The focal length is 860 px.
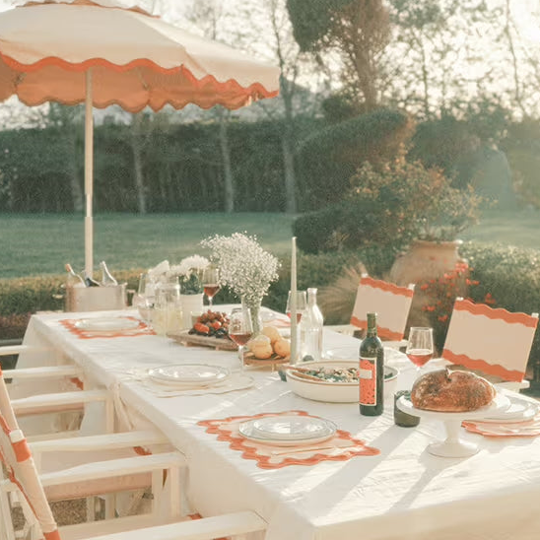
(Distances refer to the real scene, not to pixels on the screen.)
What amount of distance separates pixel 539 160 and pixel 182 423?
15586 millimetres

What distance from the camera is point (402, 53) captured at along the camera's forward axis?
1749 centimetres

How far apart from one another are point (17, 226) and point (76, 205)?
1.43m

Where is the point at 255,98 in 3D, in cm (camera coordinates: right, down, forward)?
(-10, -117, 589)

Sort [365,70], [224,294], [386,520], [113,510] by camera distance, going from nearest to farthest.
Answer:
[386,520] < [113,510] < [224,294] < [365,70]

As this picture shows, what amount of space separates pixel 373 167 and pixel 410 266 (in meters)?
3.63

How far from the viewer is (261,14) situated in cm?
1906

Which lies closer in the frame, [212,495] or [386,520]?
[386,520]

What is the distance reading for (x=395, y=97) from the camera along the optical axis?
17.1 metres

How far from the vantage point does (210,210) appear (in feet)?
64.0

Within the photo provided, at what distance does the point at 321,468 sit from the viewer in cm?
209

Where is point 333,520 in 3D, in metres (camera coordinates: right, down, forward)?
(0.13, 0.51, 1.75)

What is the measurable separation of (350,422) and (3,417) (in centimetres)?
97

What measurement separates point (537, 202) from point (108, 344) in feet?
48.3

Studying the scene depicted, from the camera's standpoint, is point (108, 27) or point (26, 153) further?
point (26, 153)

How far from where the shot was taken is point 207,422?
2.55m

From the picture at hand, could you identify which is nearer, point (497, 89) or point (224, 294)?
point (224, 294)

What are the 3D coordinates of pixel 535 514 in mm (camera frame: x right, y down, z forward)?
(591, 545, 1894)

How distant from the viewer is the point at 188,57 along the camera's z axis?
4617 mm

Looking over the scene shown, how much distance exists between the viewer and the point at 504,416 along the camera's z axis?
245 centimetres

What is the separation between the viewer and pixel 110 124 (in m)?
18.5

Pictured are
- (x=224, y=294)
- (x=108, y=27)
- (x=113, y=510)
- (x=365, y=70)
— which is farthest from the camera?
(x=365, y=70)

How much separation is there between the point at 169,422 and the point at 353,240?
8.37m
